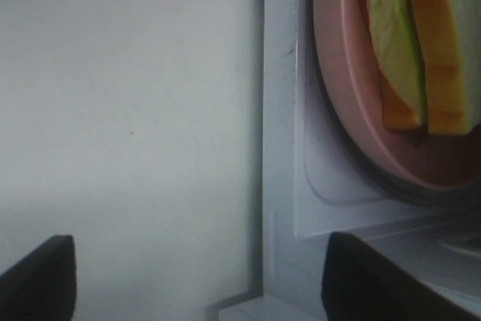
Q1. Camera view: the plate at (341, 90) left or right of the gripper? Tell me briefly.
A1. The plate at (341, 90)? right.

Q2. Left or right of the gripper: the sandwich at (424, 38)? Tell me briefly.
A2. My answer: right.

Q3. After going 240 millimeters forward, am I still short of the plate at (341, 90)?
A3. No

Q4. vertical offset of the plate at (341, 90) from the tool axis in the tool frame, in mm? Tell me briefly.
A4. 22 millimeters up relative to the gripper axis.

